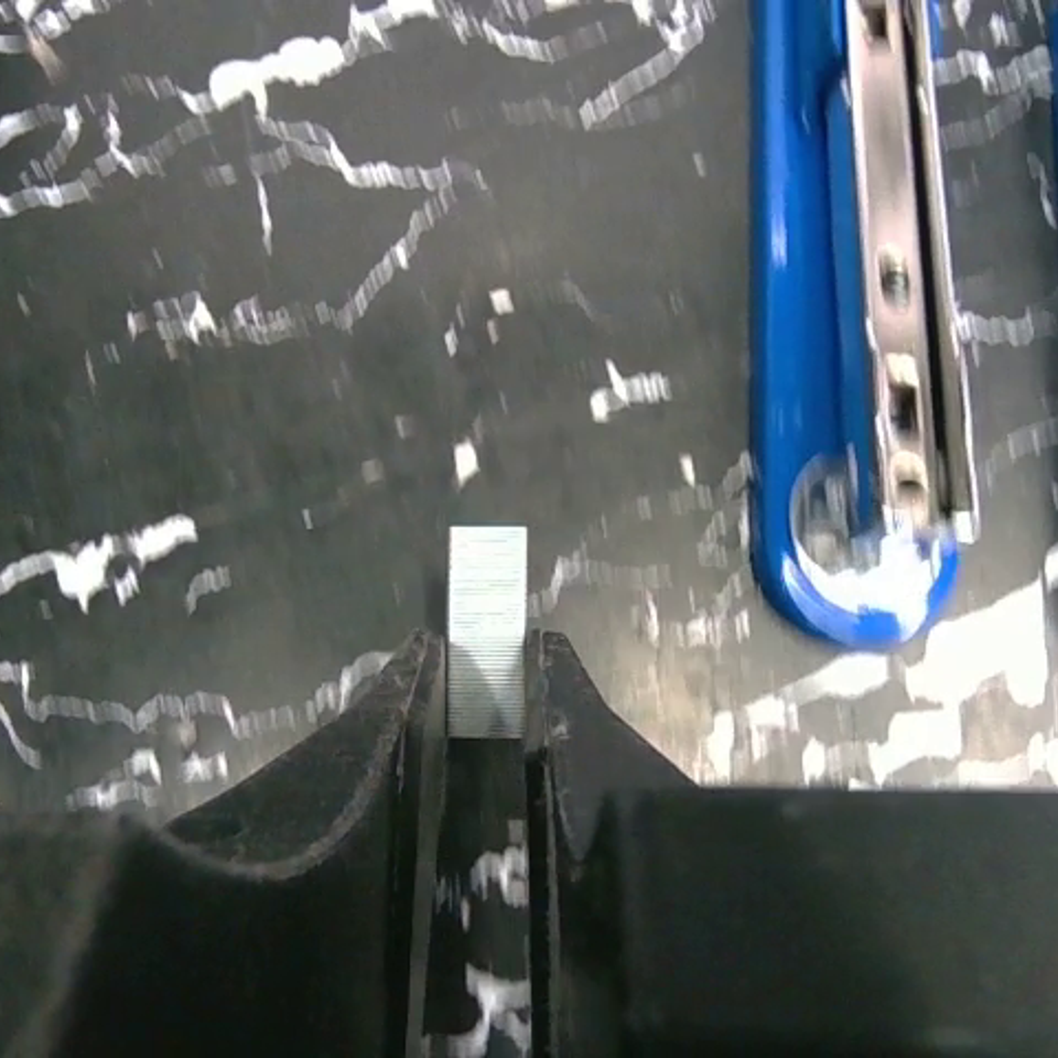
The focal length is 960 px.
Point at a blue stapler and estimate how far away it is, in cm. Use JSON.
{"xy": [860, 384], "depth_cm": 16.3}
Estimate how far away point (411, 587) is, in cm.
17.8
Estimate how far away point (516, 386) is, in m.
0.188
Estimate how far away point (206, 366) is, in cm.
18.7
